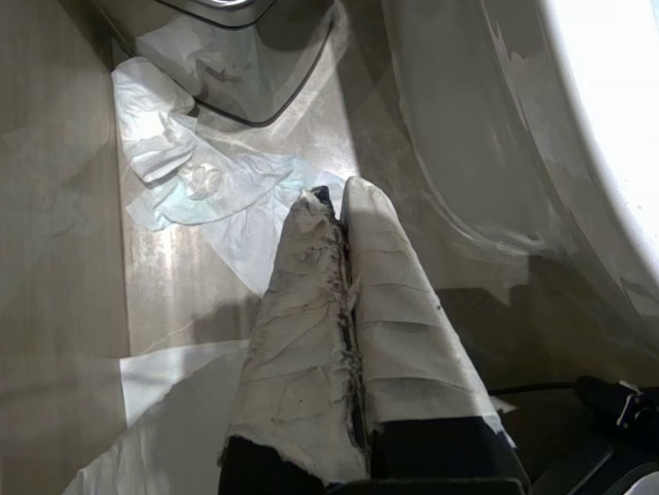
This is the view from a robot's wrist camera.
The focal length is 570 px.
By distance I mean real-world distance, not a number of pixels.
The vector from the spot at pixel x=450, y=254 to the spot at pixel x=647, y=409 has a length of 25 centimeters.
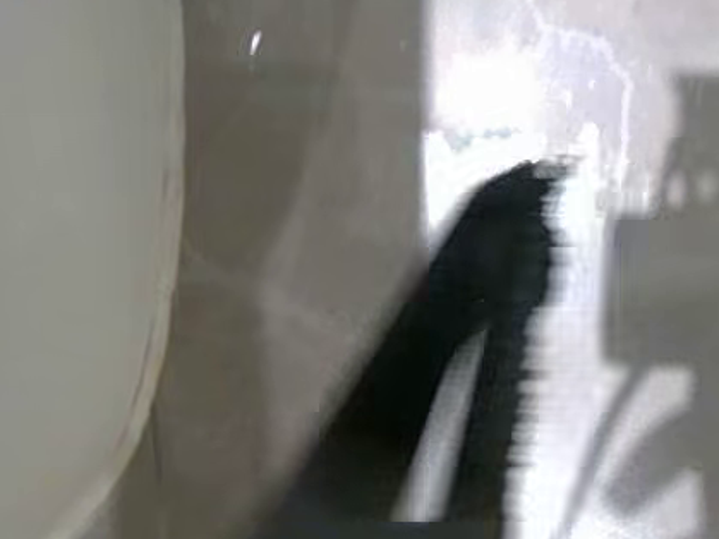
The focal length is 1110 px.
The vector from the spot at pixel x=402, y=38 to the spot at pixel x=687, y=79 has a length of 8 centimeters.
